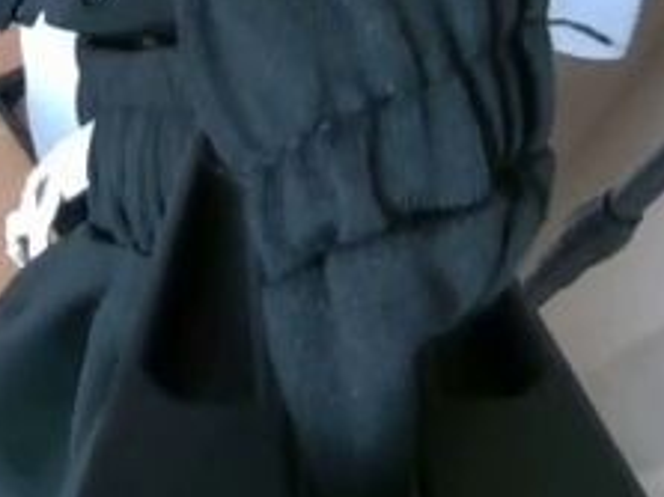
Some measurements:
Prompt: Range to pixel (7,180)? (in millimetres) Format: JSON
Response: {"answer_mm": 1364}

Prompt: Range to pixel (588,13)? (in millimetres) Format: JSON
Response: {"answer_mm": 754}

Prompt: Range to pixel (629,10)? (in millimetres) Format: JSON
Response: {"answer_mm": 734}

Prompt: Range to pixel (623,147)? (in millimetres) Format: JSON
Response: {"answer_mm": 915}

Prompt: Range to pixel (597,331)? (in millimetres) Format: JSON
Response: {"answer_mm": 1144}

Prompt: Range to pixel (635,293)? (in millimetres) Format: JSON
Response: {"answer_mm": 1057}

